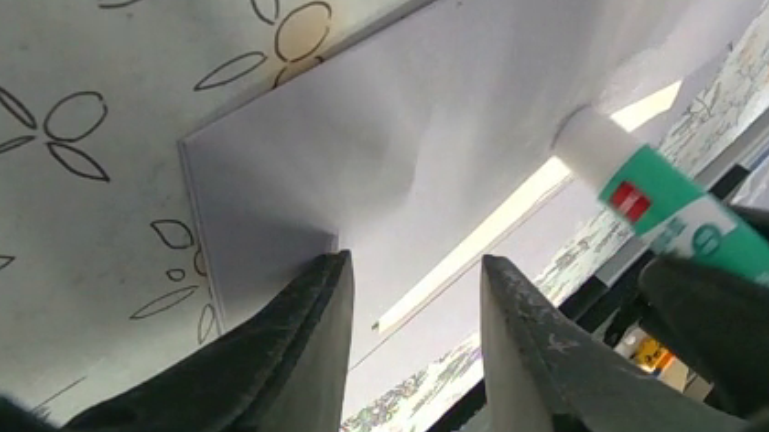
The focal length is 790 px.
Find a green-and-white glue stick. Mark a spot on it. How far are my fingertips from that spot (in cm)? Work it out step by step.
Where the fingertips would meet: pixel (407, 270), depth ≈ 14.9 cm
Green-and-white glue stick: pixel (676, 216), depth ≈ 19.0 cm
Ahead = object depth − fingertip depth = 19.0 − 14.9 = 4.1 cm
Right of the fingertips ≈ 6.4 cm
Down from the fingertips ≈ -0.8 cm
Distance = √(ahead² + right² + down²) = √(4.1² + 6.4² + (-0.8)²) = 7.6 cm
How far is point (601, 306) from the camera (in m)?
0.424
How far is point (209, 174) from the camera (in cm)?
10.6
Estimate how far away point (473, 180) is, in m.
0.178
